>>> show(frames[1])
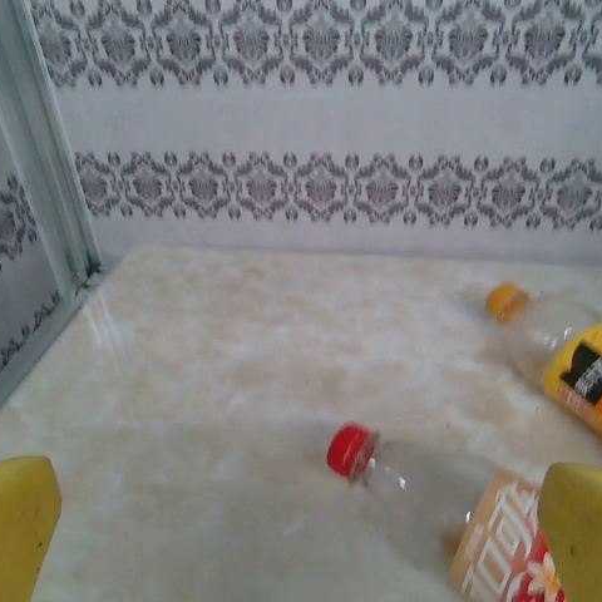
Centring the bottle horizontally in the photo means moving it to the left.
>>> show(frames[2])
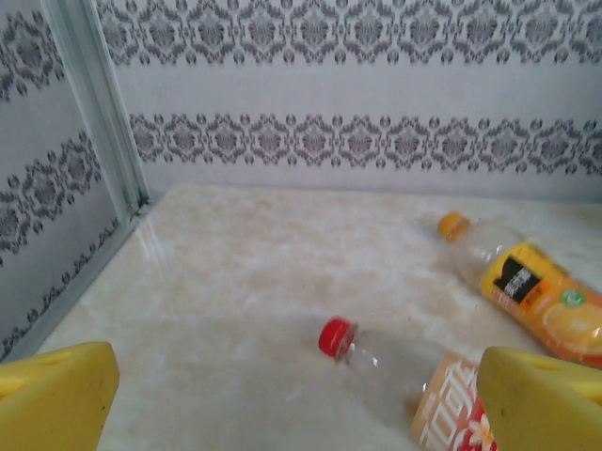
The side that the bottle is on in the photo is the right.
